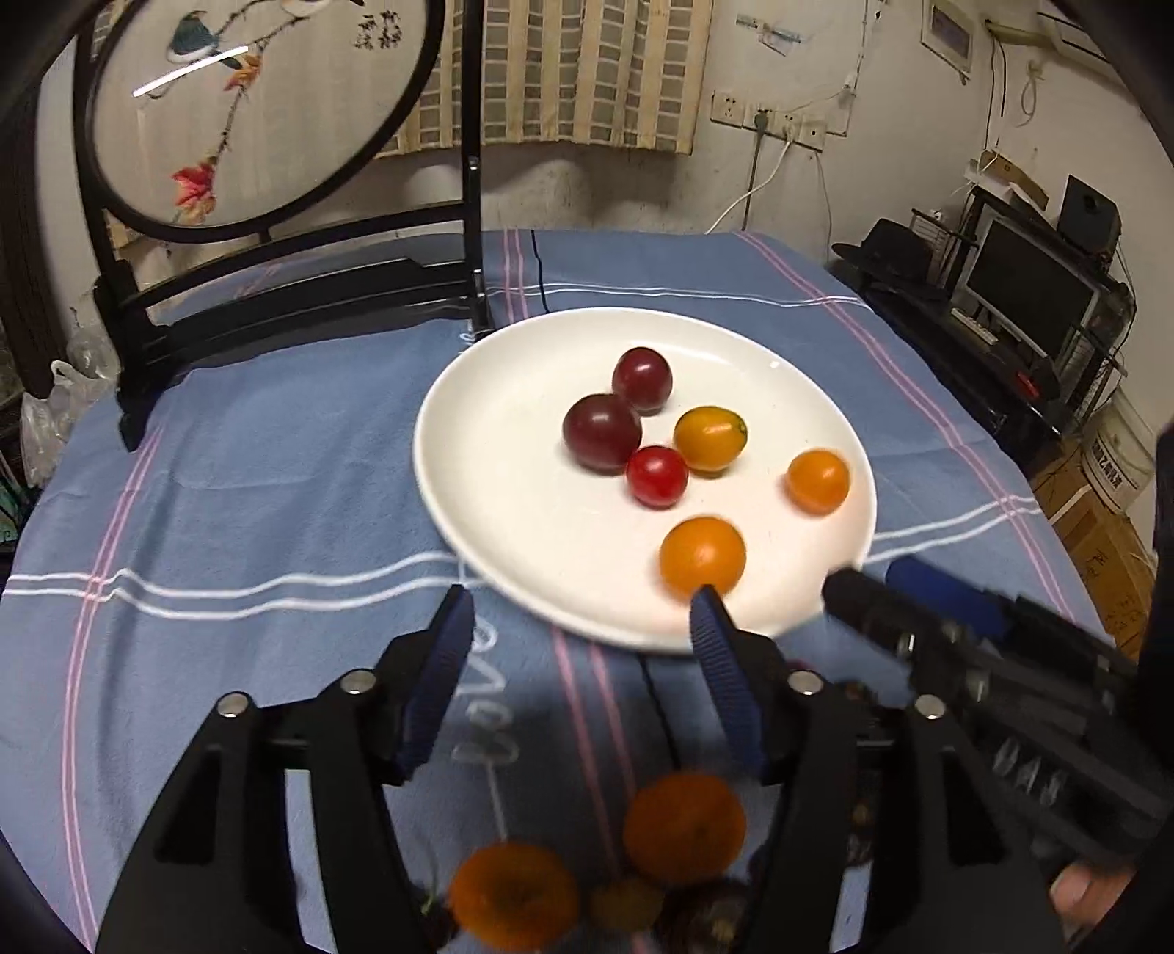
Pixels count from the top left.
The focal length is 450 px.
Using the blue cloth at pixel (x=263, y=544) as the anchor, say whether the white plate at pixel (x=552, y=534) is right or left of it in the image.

right

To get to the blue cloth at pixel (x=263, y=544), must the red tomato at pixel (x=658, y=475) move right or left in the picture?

left

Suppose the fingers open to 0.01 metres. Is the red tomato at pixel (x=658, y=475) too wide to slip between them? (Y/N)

Y.

